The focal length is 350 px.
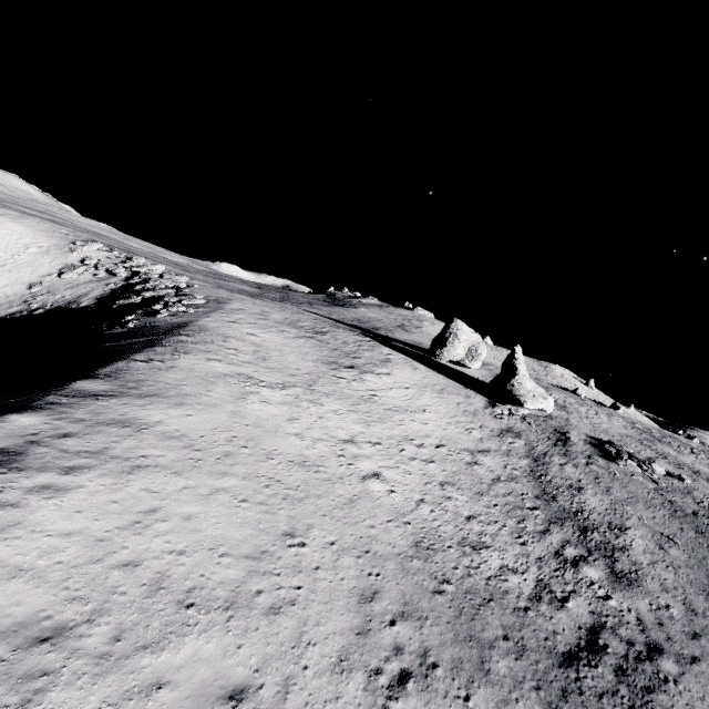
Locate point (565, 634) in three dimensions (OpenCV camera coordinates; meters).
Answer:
(8.45, 11.20, 14.20)

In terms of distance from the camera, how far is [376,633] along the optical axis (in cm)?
1120

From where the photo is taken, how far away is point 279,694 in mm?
8484

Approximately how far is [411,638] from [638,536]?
64.5 ft

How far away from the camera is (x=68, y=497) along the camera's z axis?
35.0ft

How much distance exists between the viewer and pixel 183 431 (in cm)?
1627

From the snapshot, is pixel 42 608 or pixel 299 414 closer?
pixel 42 608

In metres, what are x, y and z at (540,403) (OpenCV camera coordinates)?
(19.78, 5.25, 37.78)

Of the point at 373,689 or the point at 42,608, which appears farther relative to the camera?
the point at 373,689

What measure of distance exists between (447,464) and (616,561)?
10.3 metres

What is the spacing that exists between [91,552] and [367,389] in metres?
23.4

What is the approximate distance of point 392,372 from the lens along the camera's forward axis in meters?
37.8

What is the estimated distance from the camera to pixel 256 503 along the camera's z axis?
14.3m

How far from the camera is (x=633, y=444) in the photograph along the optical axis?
36.8m

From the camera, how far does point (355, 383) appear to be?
3147 cm

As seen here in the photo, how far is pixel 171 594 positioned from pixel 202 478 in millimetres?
5041

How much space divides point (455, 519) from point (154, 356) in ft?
66.7

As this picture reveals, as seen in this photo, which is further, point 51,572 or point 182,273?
point 182,273

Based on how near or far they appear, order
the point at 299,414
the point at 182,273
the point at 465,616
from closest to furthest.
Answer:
the point at 465,616 → the point at 299,414 → the point at 182,273

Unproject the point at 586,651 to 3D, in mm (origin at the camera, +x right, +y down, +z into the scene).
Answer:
(8946, 11465, 13664)

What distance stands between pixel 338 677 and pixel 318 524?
567 cm

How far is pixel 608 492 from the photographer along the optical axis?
26.8 metres

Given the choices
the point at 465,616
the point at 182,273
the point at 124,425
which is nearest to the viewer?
the point at 465,616
